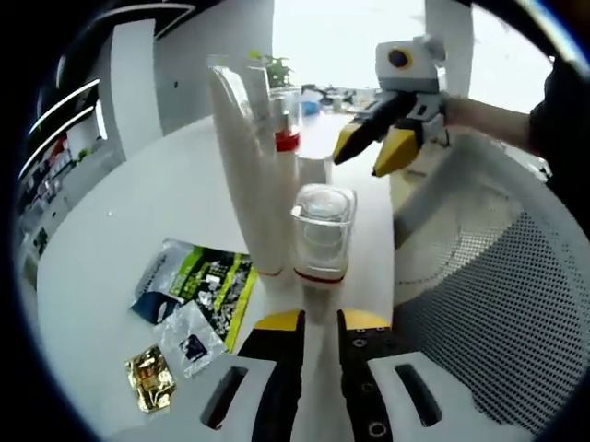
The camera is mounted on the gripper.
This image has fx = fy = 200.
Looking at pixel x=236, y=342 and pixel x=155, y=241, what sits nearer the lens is pixel x=236, y=342.
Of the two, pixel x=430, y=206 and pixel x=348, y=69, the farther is pixel x=348, y=69.
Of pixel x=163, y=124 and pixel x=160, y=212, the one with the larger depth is pixel x=163, y=124.
